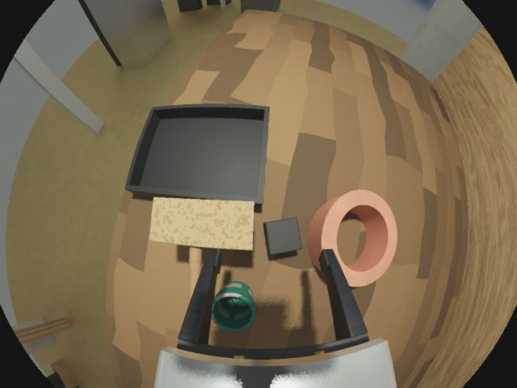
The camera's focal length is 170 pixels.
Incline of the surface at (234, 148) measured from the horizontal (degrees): 0 degrees
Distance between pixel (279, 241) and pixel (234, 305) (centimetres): 10.0 centimetres
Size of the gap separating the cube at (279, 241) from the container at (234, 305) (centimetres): 4.7 centimetres
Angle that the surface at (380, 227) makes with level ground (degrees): 90 degrees
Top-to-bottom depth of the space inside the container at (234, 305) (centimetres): 4.4 centimetres
